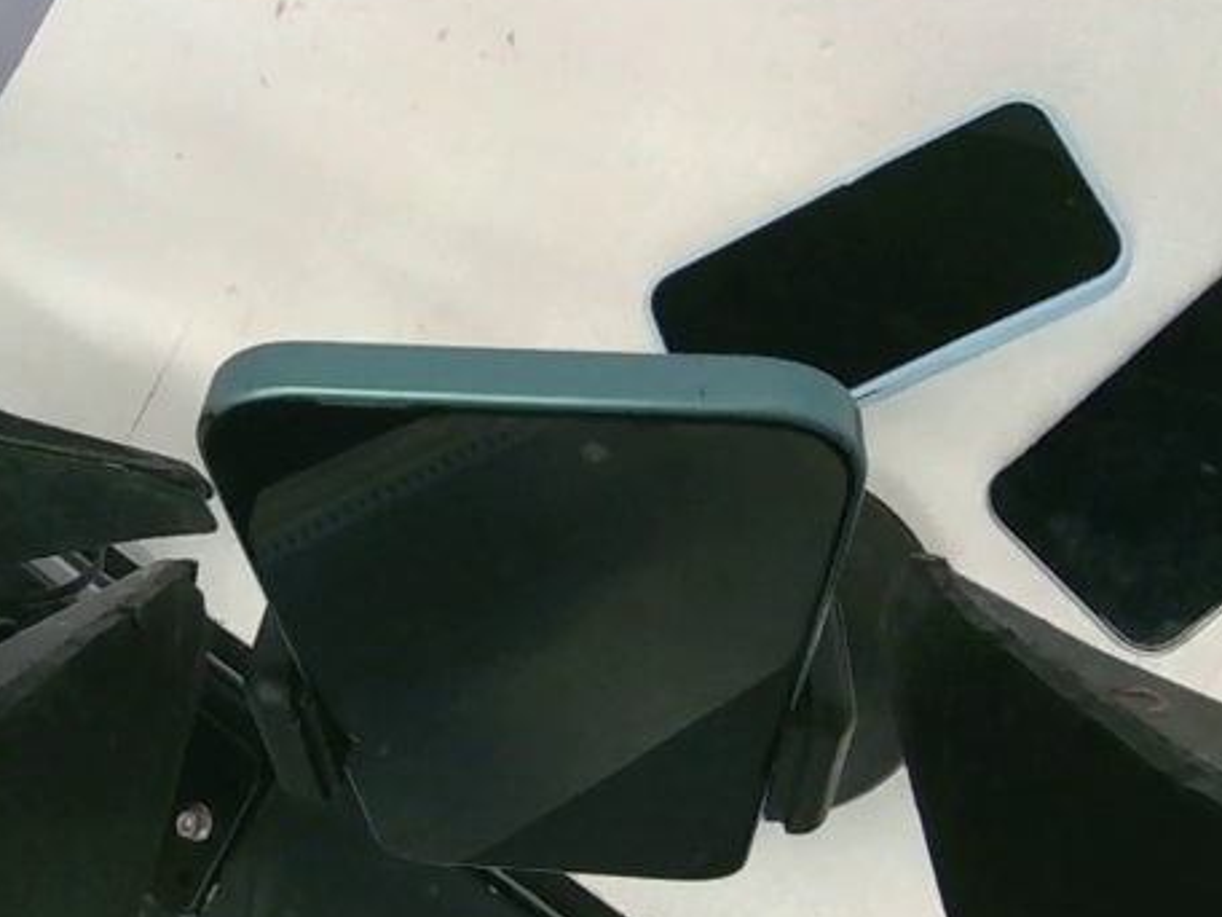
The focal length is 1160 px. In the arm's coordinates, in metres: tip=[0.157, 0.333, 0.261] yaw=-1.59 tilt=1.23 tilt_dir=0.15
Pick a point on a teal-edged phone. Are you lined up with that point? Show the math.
Teal-edged phone: at (545, 524)
Where the gripper would land if lowered vertically: (549, 579)
Error right in the image ≈ 0.006 m
Error up in the image ≈ 0.004 m
Image right, in the arm's axes = (cos(yaw), sin(yaw)) = (cos(-1.59), sin(-1.59)) = (-0.019, -1.000)
Image up, in the arm's axes = (-sin(yaw), cos(yaw)) = (1.000, -0.019)
Move = error right × image right + error up × image up = 0.006 × (-0.019, -1.000) + 0.004 × (1.000, -0.019) = (0.004, -0.006) m
New position = tip + move = (0.157, 0.333) + (0.004, -0.006) = (0.161, 0.327) m
Length of the move = √(0.004² + (-0.006)²) = 0.007 m
Lined up (within 0.02 m)? 0.007 < 0.02, so yes
